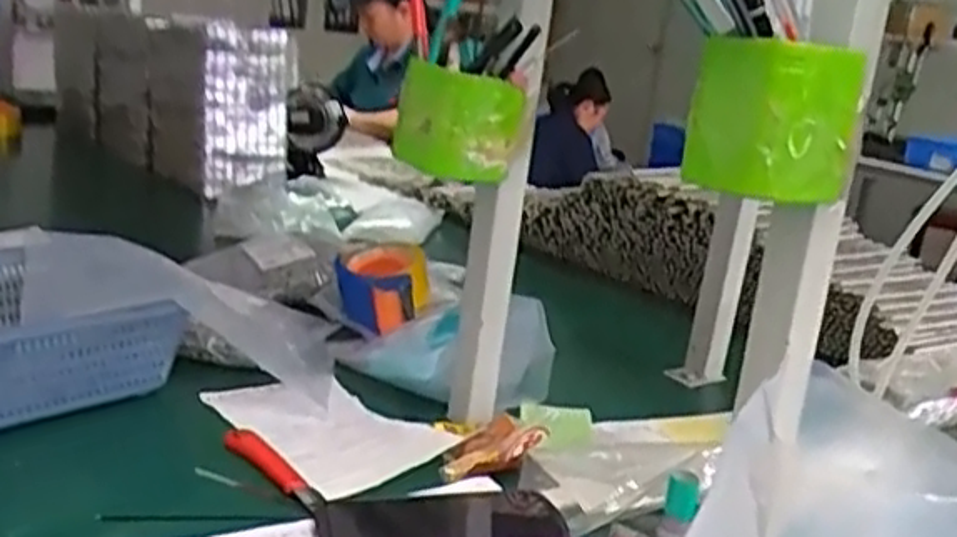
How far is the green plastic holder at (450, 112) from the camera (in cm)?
74.3
